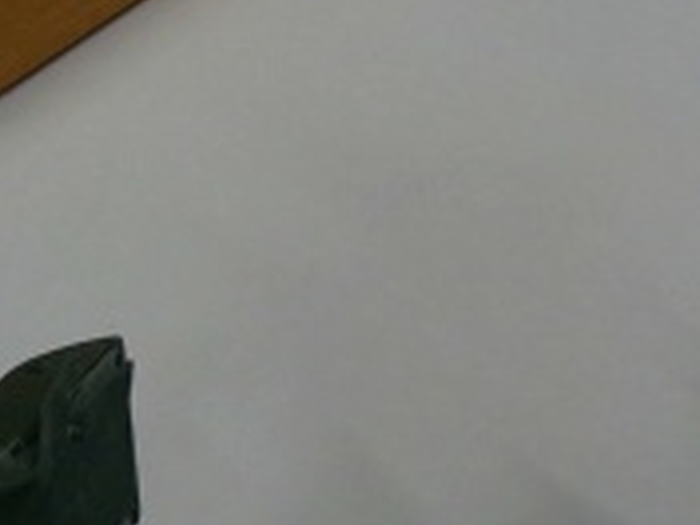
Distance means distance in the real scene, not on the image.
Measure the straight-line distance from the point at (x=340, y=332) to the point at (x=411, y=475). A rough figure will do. 0.03 meters
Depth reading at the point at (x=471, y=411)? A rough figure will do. 0.14 meters
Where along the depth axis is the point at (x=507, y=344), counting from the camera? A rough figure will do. 0.15 meters
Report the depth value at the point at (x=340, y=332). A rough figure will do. 0.15 meters
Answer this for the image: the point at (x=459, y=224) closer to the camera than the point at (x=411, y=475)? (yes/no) No
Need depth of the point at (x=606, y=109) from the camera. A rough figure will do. 0.18 meters
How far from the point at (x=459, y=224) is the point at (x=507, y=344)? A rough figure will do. 0.03 meters
